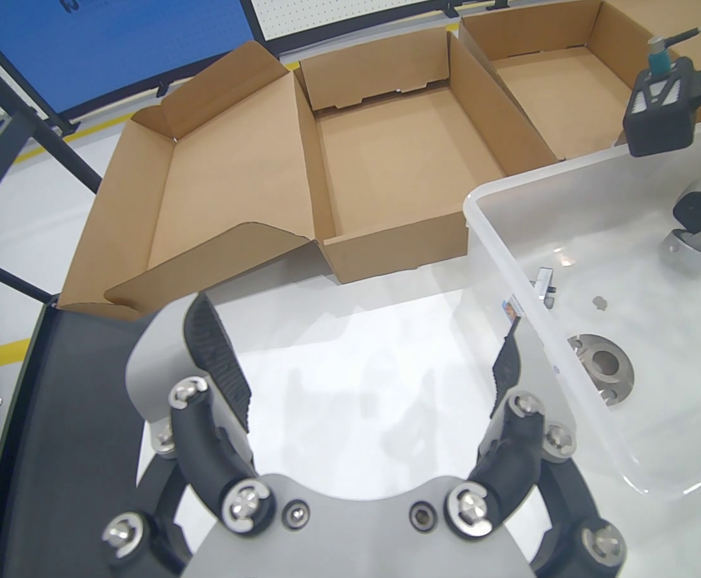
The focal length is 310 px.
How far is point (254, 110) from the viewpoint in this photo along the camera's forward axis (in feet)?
1.25

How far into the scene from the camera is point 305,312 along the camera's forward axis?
0.955 ft

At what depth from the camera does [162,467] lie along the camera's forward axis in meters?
0.08

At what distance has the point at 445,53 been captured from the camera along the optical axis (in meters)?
0.41

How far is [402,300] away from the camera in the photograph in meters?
0.28

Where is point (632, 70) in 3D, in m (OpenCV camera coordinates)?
(0.360, -0.280, 0.371)

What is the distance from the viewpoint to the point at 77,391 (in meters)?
0.42

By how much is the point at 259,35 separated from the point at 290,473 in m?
1.25

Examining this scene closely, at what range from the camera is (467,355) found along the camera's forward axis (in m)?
0.25

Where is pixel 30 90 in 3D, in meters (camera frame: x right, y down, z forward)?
(-1.146, -0.718, 0.978)

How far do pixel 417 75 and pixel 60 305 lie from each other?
0.50 meters

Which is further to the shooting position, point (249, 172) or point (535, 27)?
point (535, 27)

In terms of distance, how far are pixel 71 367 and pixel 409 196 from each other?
1.876 feet

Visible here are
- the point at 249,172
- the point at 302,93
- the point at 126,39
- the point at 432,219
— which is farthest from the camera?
the point at 126,39

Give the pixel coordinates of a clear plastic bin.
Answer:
[578, 164]

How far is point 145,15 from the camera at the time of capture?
88.4 cm

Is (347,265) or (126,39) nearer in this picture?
(347,265)

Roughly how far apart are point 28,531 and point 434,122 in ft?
2.55
